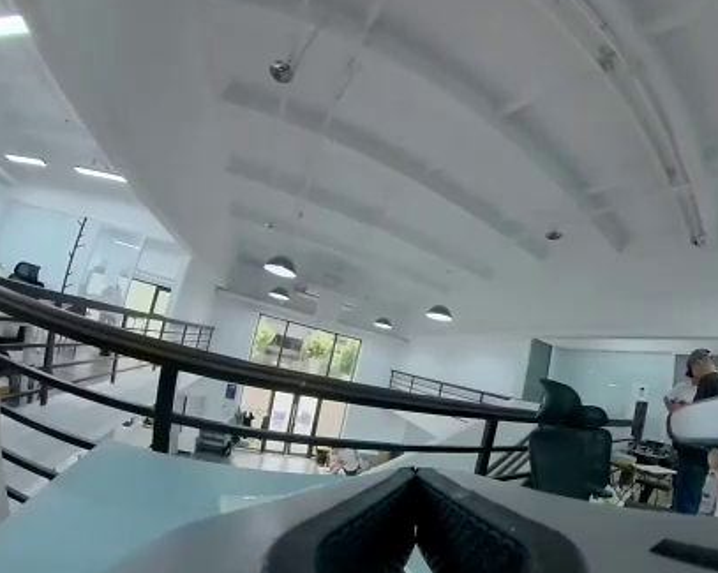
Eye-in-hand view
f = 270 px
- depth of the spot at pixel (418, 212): 4.440 m.
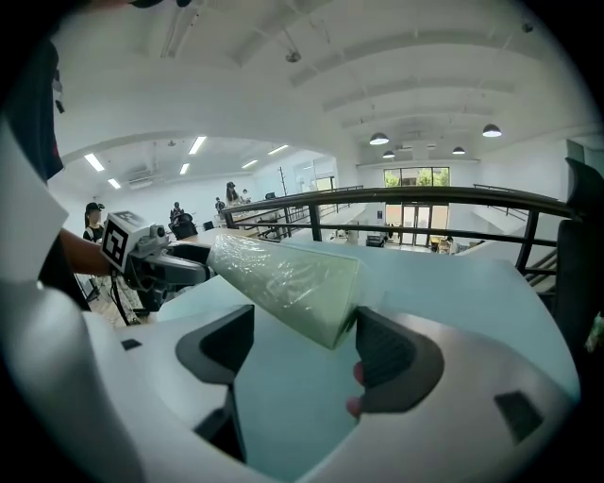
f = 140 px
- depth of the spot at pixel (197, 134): 1.507 m.
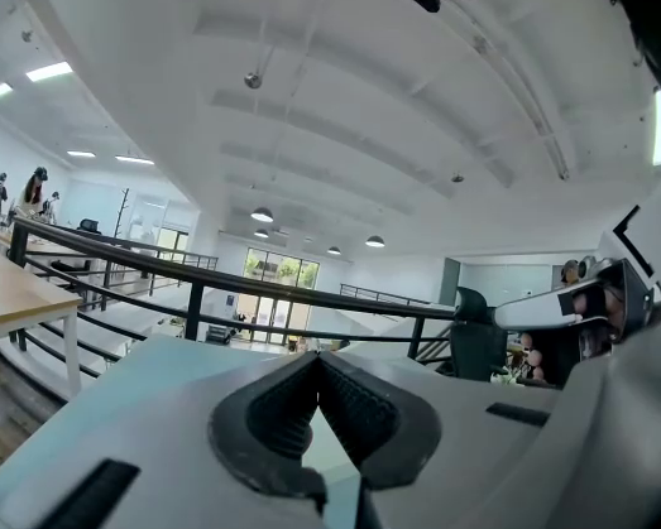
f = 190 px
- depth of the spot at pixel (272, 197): 5.813 m.
